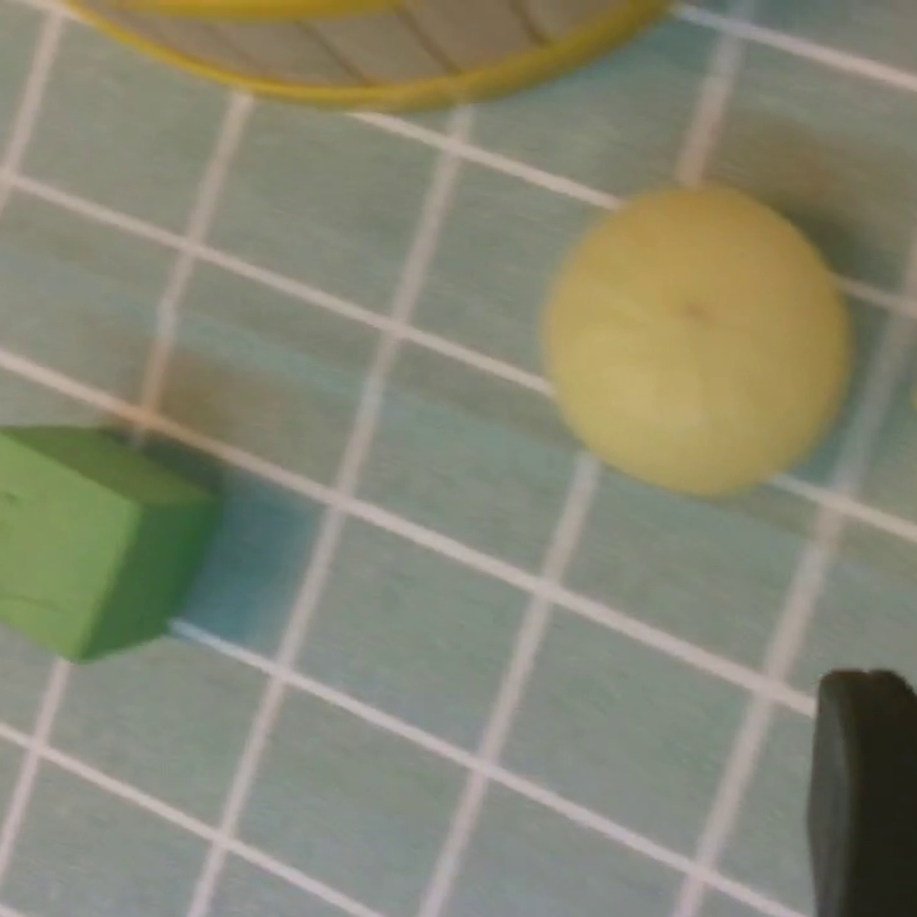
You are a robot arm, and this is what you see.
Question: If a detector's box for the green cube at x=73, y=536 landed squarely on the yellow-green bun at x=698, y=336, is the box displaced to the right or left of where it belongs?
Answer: Right.

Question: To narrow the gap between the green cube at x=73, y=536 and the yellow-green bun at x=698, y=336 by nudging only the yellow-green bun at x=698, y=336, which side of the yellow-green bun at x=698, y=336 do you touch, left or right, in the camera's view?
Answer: Right.

